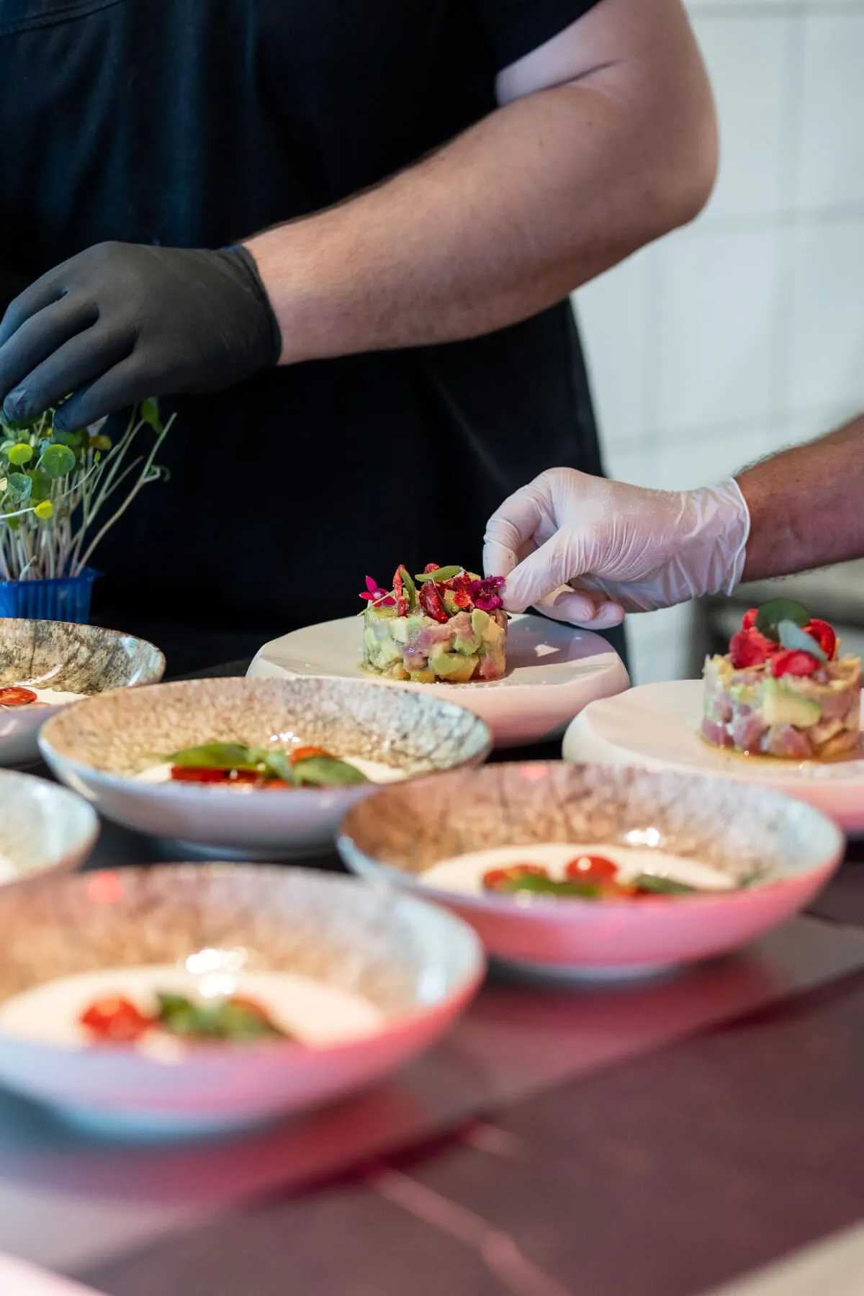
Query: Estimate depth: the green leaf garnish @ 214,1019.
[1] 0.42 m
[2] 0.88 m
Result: [2]
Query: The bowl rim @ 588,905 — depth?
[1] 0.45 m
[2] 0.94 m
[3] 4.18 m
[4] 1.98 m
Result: [2]
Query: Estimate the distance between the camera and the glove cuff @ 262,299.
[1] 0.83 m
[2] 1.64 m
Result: [2]
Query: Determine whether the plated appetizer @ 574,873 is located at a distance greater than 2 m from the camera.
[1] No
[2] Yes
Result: [1]
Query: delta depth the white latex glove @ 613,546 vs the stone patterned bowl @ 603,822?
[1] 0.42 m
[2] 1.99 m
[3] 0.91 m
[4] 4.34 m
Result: [1]
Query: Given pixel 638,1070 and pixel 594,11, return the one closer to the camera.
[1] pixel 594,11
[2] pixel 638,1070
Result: [2]
